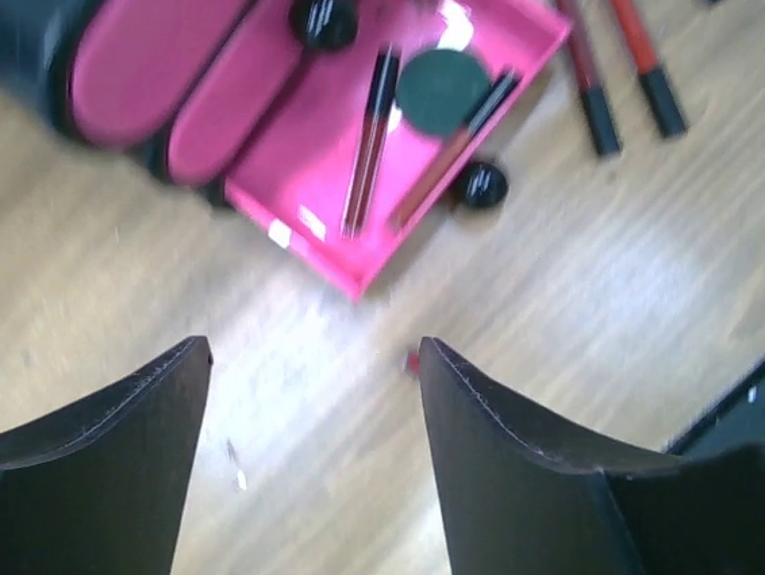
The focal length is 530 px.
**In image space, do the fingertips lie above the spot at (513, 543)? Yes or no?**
Yes.

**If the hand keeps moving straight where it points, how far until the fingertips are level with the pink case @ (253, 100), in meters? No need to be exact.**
Around 0.14 meters.

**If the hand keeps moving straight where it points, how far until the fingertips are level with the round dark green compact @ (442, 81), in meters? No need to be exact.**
Around 0.19 meters.

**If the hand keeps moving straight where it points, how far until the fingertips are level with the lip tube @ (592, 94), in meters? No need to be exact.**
Around 0.17 meters.

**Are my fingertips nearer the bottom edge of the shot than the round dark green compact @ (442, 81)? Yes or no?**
Yes.

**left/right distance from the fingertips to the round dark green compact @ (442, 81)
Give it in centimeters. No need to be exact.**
6 centimeters to the right.

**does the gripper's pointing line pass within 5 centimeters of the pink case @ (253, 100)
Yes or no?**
Yes.

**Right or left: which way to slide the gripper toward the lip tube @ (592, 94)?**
Right.

